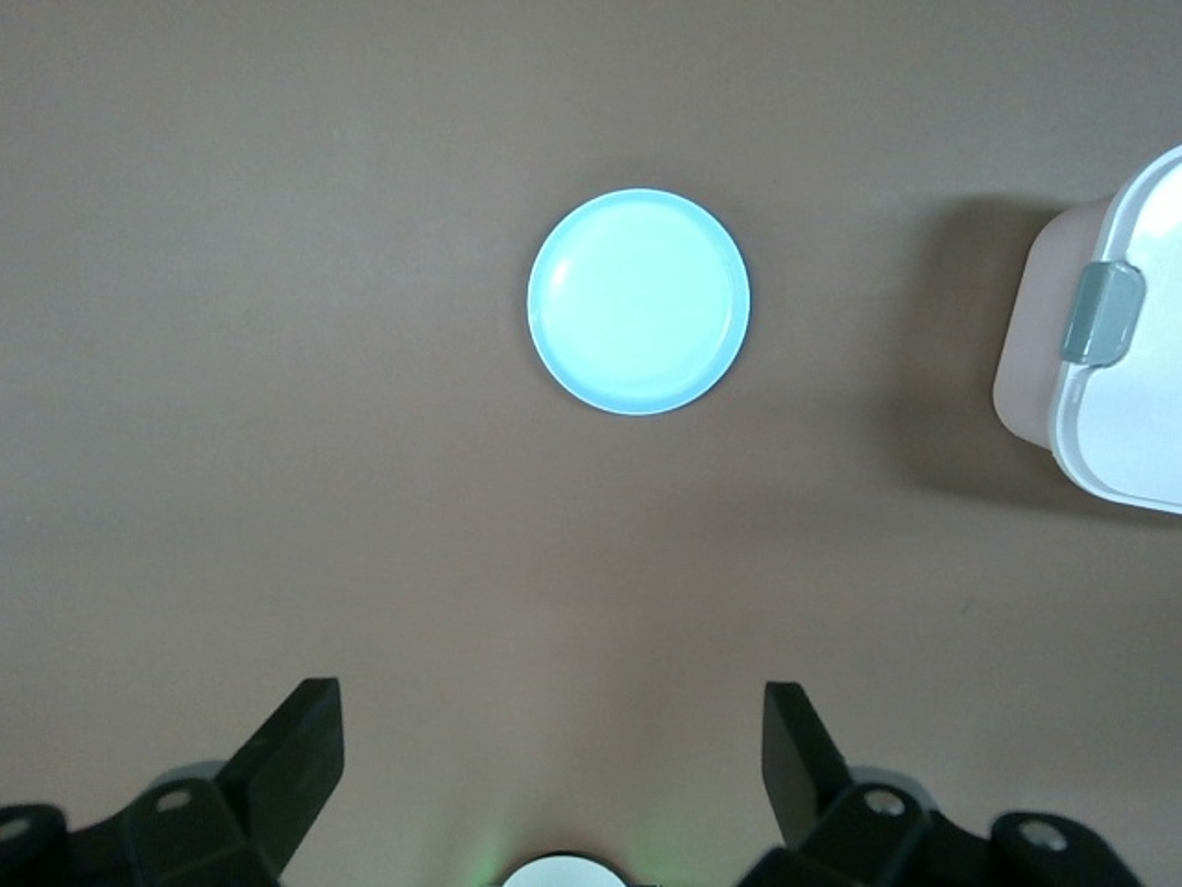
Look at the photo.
**Question:** Does the light blue plate have a width larger than 370 millimetres? Answer in JSON.
**Answer:** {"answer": false}

**Question:** Between the lid at (x=1118, y=405) and the light blue plate, which is at greater depth? Answer in JSON.
**Answer:** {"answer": "light blue plate"}

